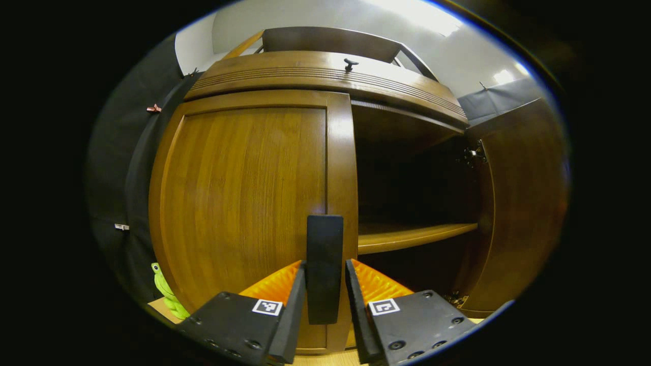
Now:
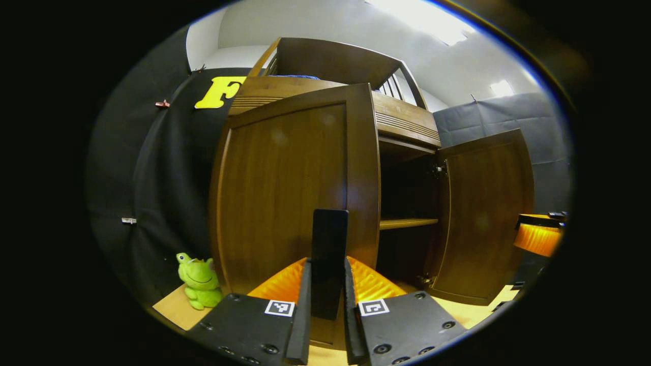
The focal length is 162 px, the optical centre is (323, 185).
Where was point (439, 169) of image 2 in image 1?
[474, 153]
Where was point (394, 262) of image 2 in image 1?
[417, 280]
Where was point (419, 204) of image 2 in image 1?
[451, 205]
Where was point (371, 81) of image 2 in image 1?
hidden
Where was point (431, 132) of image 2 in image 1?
[456, 107]
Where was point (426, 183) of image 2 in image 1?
[459, 175]
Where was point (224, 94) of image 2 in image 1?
hidden
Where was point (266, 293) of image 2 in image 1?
on the gripper
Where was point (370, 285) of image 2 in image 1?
on the gripper
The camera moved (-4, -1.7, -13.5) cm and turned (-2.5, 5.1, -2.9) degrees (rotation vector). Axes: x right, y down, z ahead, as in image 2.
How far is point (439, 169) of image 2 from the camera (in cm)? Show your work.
In image 1: (474, 153)
Lens distortion: too large to triangulate
Depth by eye ≈ 37.0 cm
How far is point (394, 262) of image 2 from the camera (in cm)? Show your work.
In image 1: (417, 280)
Lens distortion: too large to triangulate
Depth by eye ≈ 53.0 cm
